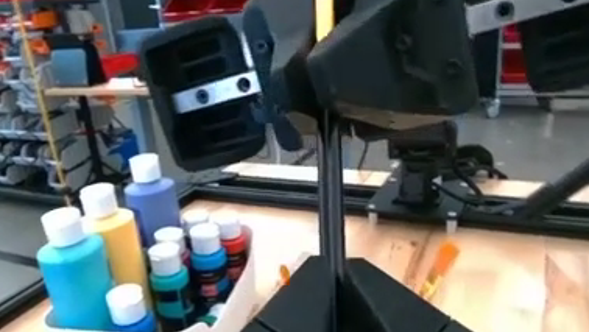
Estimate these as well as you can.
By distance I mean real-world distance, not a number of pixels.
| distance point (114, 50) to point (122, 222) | 112.6 inches. |
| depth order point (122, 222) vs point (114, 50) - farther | Point (114, 50). |
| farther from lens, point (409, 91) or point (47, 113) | Point (47, 113). |
